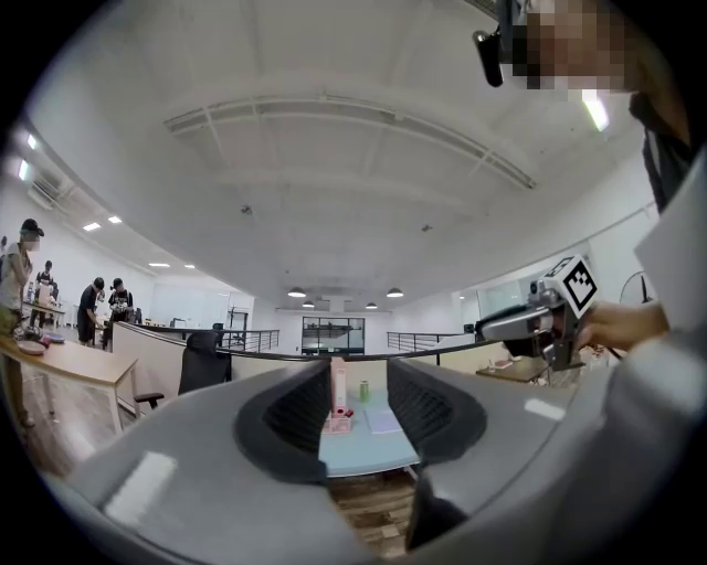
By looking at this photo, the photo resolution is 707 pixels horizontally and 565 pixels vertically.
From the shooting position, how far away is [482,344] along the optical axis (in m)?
1.506

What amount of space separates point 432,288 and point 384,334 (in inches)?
146.45

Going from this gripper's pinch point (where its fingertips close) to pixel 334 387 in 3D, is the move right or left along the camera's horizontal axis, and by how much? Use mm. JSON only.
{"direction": "left", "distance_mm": 117}

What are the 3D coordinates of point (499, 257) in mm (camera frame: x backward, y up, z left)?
(-2721, 445, -2883)

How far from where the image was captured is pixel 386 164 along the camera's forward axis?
2.292m

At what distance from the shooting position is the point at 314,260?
519.2 centimetres

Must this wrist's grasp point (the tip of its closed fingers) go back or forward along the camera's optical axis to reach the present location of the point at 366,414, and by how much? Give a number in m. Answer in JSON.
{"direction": "forward", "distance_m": 0.670}

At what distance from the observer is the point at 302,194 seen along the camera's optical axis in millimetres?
2823

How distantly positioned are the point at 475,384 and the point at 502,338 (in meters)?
0.198

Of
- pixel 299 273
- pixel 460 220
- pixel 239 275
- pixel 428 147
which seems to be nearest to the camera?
pixel 428 147

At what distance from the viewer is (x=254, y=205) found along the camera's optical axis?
9.513 feet

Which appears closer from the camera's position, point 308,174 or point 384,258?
point 308,174

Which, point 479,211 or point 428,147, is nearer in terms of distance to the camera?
point 428,147

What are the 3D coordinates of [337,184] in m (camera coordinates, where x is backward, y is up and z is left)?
(-2.633, 1.649, 0.334)

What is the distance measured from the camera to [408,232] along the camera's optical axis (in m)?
3.891

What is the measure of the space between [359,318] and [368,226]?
504.5 centimetres

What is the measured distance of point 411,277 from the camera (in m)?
5.772

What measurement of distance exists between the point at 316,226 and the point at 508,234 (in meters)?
4.122

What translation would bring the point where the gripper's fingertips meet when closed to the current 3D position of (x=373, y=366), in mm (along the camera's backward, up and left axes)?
(-1137, -655, -131)

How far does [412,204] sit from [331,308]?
17.548 ft

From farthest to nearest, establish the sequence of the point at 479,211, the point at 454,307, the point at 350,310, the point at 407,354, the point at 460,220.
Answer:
the point at 350,310 → the point at 454,307 → the point at 460,220 → the point at 479,211 → the point at 407,354

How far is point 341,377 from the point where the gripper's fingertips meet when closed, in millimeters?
748

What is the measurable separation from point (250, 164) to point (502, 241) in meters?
4.784

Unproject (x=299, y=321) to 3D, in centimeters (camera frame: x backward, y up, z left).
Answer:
(-735.3, -196.0, 264.4)

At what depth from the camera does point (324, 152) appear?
2084mm

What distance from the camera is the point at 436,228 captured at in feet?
12.181

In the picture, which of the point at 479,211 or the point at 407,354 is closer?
the point at 407,354
